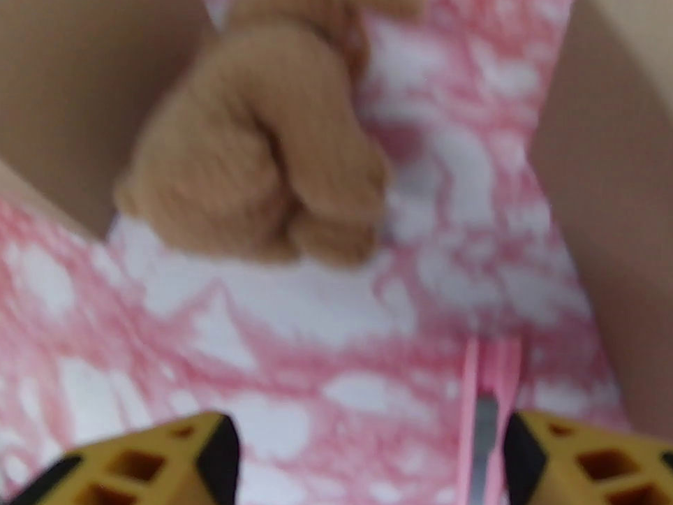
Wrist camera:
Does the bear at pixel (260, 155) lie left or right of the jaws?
left
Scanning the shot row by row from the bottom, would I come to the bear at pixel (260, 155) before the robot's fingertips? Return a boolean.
false
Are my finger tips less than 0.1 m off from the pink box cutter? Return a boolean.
false
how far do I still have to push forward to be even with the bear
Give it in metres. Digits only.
0.139
